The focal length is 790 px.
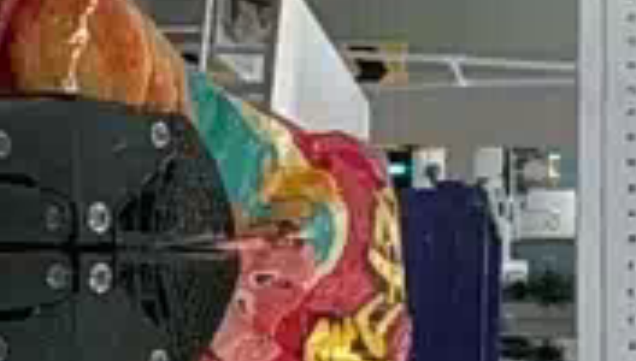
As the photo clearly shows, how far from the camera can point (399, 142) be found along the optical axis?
2956 millimetres

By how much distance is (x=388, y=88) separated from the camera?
2.541 meters

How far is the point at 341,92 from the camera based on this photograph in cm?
166.9

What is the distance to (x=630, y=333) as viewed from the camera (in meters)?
0.432

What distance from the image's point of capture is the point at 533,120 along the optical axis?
264.2 centimetres

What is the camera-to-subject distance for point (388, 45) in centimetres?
236.5

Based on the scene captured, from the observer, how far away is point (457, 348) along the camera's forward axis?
1.267 m

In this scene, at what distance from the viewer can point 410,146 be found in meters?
2.997
